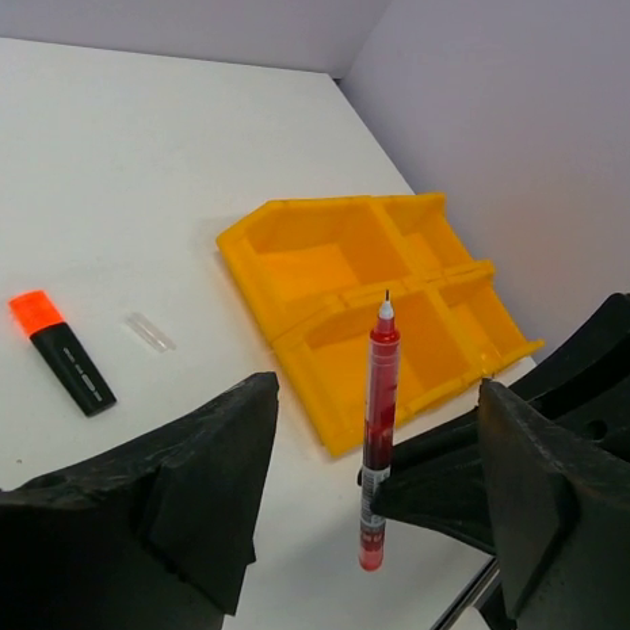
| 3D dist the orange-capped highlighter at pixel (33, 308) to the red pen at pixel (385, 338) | 35.8 centimetres |
